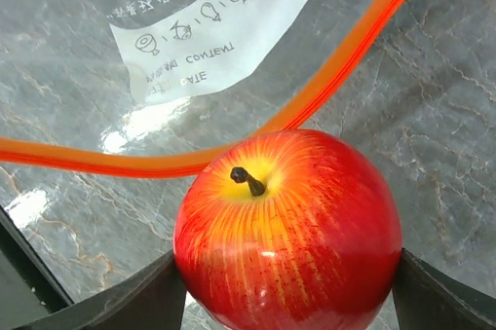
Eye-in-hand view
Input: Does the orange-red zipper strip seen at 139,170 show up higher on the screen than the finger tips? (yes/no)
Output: Yes.
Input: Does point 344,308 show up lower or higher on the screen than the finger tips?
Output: In the image, point 344,308 appears lower than the finger tips.
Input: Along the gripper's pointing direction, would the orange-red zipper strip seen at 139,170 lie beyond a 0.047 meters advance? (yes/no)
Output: No.
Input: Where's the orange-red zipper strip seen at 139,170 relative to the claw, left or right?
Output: Left for the orange-red zipper strip seen at 139,170.
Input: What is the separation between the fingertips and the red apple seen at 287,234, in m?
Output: Around 0.04 meters, I'd say.
